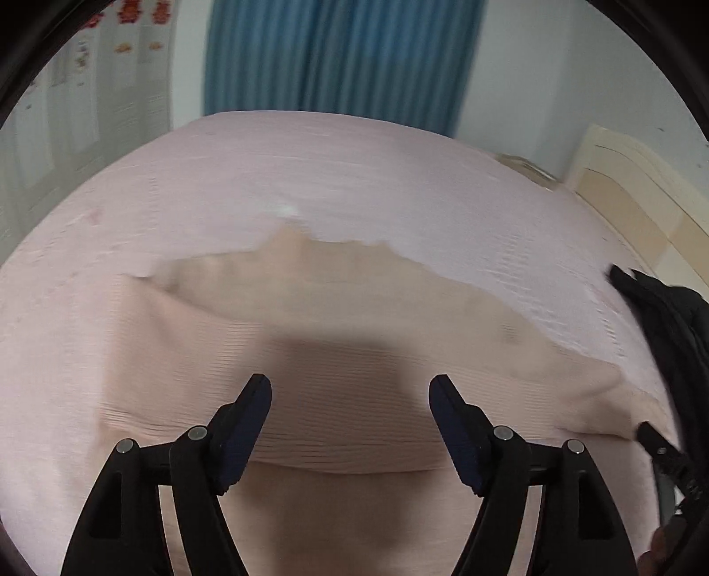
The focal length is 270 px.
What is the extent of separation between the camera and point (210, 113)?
1.44m

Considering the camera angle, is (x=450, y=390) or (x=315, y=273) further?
(x=315, y=273)

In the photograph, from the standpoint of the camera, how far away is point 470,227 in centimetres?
42.0

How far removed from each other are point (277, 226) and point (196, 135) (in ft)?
2.35

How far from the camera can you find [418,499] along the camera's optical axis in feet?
0.45

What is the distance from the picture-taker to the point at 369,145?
2.253 feet

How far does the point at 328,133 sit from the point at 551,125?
1946mm

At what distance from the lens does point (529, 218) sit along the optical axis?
549mm

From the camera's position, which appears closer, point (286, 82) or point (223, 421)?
point (223, 421)

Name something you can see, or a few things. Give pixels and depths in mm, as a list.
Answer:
- peach garment (310, 310): 230 mm
- bed (399, 177): 522 mm

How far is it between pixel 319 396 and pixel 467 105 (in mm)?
2147

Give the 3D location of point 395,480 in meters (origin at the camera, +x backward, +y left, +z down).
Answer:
(-0.146, -0.028, 0.108)

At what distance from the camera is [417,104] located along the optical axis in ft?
4.86

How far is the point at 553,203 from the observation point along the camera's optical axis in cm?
77.6

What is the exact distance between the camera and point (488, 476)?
0.198 feet

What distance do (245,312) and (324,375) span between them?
0.09 meters

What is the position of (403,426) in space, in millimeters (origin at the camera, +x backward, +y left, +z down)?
(-173, -36, 81)

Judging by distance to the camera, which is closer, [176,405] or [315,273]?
[176,405]
